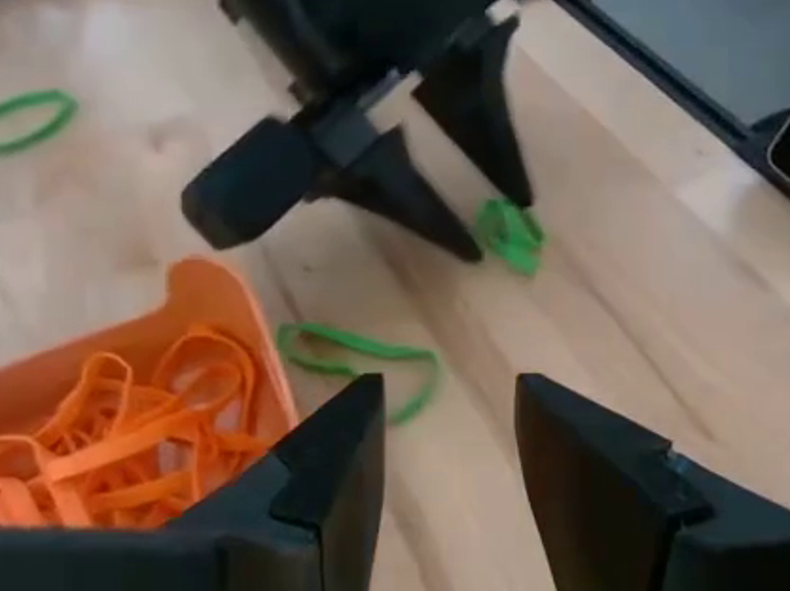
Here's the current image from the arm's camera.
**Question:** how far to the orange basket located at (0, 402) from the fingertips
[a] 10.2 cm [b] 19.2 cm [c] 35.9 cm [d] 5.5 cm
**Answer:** b

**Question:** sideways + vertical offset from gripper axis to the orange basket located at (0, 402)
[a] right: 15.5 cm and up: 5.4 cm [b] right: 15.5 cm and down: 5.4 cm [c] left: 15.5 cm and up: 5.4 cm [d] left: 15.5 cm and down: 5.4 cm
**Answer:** d

